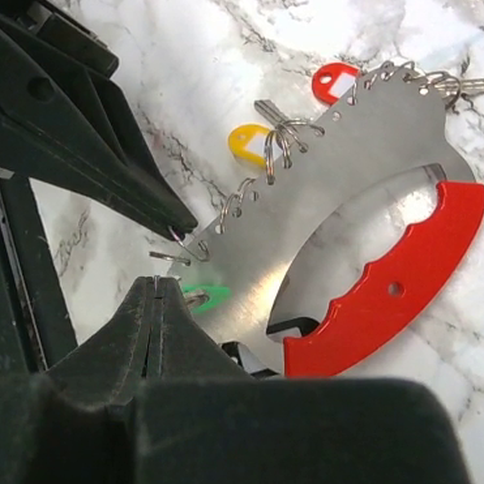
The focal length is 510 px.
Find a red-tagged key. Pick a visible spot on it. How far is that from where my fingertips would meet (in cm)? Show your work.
Where the fingertips would meet: pixel (157, 289), depth: about 14.9 cm
Red-tagged key: pixel (333, 78), depth: about 26.1 cm
Ahead = object depth - fingertip depth = 26.1 - 14.9 = 11.2 cm
Right of the fingertips: about 8.5 cm
Down from the fingertips: about -9.3 cm
Straight-line distance = sqrt(ahead^2 + right^2 + down^2) = sqrt(11.2^2 + 8.5^2 + (-9.3)^2) = 16.9 cm
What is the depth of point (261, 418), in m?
0.033
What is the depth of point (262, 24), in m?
0.289
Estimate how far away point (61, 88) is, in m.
0.209
